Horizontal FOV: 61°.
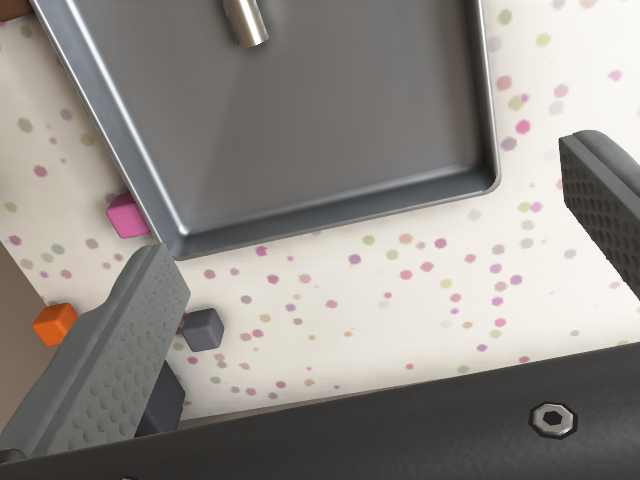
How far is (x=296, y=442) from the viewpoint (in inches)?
2.49

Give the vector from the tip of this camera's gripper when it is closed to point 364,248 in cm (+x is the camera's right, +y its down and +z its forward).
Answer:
(1.9, 1.0, 19.9)

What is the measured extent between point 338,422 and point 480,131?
10.31 inches

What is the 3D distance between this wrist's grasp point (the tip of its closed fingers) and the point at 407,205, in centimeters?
15.3

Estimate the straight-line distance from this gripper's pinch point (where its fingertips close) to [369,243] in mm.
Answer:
198

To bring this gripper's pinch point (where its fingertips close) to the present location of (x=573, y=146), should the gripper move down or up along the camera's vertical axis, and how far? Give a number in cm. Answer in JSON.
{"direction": "up", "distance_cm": 1.8}

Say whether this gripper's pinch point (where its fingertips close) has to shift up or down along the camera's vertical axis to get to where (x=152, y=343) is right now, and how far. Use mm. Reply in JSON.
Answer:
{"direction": "down", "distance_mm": 31}

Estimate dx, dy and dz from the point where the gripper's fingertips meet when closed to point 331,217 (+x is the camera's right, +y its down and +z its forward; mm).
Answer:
(-4, -8, 160)

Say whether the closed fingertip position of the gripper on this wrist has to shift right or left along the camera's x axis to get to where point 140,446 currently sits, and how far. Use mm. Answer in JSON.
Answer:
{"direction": "left", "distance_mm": 34}

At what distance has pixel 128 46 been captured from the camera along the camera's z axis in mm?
282

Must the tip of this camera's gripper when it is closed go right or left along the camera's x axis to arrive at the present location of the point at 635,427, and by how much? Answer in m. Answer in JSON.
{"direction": "right", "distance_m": 0.020}

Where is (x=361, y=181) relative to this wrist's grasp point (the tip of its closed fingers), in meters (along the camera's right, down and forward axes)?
(0.014, -0.030, 0.168)

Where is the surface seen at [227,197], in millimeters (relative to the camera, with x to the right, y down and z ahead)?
(-57, -26, 330)

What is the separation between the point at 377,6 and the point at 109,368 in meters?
0.22

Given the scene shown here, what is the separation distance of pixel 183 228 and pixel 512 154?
0.673 ft

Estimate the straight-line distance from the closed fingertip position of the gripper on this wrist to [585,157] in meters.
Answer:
0.06

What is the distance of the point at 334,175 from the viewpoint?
0.32 meters

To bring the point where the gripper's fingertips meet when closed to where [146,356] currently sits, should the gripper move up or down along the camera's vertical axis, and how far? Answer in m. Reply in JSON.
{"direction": "down", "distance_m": 0.034}

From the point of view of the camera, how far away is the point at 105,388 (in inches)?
4.54

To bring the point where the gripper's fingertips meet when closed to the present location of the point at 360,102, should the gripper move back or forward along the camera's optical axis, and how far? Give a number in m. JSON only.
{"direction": "forward", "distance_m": 0.142}
